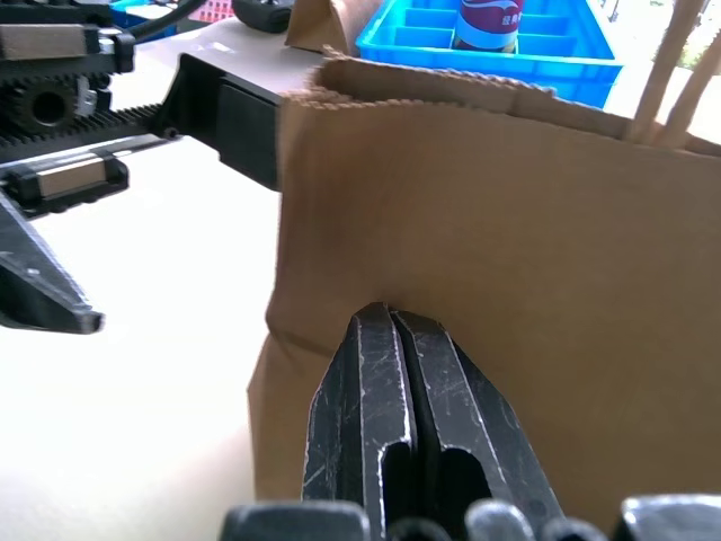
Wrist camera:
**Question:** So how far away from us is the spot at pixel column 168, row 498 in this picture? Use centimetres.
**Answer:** 16.1cm

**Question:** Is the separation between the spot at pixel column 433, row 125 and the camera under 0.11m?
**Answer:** Yes

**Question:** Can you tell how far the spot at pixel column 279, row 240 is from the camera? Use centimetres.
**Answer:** 9.8cm

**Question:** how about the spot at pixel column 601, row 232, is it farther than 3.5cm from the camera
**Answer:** Yes

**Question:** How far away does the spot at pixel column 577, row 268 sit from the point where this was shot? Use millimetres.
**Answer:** 87mm

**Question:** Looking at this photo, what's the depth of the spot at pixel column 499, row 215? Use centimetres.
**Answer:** 8.6cm

